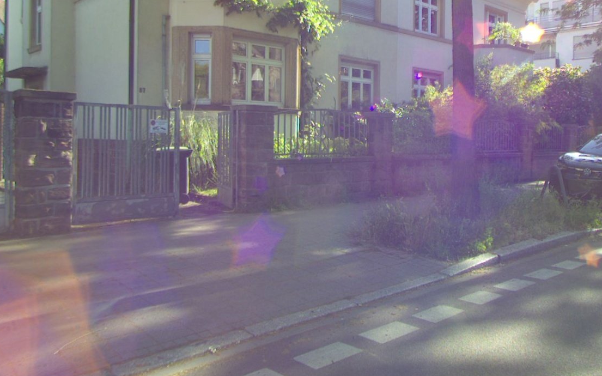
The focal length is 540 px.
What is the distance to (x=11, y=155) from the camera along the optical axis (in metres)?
7.02

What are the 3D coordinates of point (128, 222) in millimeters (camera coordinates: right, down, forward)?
(-2490, 469, 8007)

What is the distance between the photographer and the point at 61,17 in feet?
51.9

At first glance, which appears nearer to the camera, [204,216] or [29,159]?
[29,159]

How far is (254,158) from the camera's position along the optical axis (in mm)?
9345

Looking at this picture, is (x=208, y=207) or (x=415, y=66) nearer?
(x=208, y=207)

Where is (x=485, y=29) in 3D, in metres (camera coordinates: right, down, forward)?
(8.15, -6.74, 23.17)

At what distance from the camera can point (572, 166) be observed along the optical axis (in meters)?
11.1

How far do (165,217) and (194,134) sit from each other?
13.3 ft

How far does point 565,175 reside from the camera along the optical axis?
9.56 meters

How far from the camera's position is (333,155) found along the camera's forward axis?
1054 cm

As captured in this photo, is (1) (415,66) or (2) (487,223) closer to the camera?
(2) (487,223)

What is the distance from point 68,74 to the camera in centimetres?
1615

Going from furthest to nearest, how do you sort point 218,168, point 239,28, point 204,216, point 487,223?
point 239,28, point 218,168, point 204,216, point 487,223

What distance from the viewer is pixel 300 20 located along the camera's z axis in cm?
1430

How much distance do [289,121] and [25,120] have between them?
8.46m

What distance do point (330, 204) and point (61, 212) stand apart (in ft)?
15.4

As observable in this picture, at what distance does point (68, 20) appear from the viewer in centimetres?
1598

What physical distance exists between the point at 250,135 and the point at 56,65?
9538 mm

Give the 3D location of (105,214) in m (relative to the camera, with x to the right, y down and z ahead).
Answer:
(-2.79, 0.36, 7.92)

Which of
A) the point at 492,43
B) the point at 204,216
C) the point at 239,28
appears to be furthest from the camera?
the point at 492,43

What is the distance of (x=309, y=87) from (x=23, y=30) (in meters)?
9.76

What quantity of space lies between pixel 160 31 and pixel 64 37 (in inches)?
175
